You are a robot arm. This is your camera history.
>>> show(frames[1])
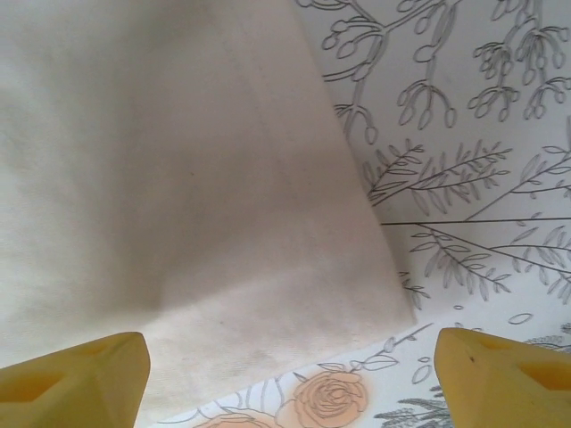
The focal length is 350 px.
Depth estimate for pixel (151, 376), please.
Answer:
116 mm
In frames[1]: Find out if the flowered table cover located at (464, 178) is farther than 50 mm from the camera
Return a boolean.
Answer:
True
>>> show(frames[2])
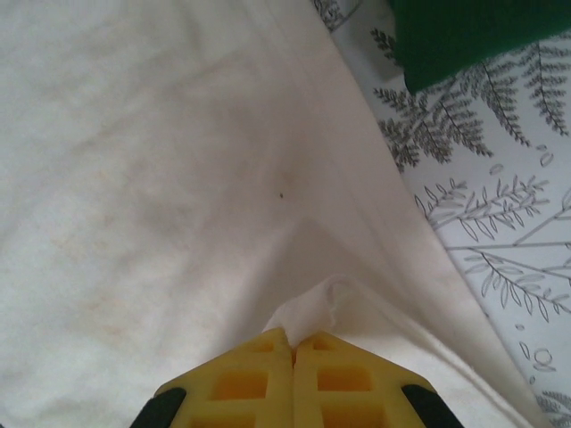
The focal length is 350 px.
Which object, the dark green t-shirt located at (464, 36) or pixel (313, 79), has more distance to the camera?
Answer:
Pixel (313, 79)
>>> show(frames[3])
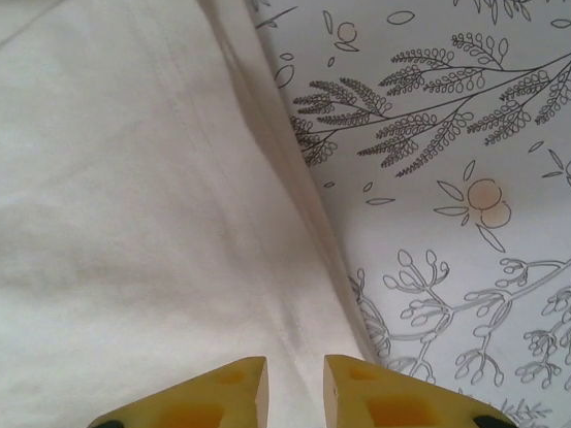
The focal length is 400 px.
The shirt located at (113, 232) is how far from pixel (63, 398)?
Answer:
71 mm
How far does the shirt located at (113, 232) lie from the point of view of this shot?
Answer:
137 mm
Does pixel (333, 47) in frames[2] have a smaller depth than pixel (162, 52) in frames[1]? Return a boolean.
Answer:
False
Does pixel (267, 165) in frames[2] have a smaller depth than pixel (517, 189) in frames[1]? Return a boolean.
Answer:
False
